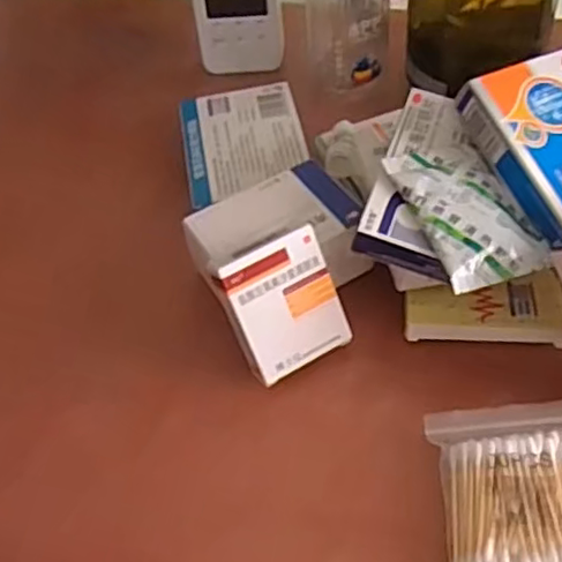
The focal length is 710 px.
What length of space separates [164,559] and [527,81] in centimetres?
33.9

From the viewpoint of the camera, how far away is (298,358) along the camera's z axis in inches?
16.68

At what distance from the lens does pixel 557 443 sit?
14.41 inches

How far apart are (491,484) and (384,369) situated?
99 millimetres

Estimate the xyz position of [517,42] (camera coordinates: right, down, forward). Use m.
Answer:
(0.182, -0.184, 0.540)

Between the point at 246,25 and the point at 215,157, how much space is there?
15.3 centimetres

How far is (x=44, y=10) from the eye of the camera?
0.71 meters

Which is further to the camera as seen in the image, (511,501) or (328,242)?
(328,242)

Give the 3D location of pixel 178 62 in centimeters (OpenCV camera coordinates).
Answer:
(-9.4, -20.1, 65.7)

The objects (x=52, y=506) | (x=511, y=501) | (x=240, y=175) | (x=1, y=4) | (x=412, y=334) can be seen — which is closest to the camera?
(x=511, y=501)

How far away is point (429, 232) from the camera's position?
394 mm

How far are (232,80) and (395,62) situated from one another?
0.15m

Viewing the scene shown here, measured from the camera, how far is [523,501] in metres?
0.35

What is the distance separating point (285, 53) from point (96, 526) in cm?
44.7

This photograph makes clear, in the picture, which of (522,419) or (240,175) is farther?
(240,175)

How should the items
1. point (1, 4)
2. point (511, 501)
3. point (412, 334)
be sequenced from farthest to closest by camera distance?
point (1, 4) > point (412, 334) > point (511, 501)

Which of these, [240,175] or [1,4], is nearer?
[240,175]

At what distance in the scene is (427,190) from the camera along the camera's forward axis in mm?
406

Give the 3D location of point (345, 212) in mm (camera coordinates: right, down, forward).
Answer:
(41, -43, 448)

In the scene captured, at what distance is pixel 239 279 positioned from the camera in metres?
0.40

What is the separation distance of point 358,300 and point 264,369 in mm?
84

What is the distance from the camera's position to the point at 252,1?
0.61 m

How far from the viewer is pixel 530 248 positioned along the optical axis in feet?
1.30
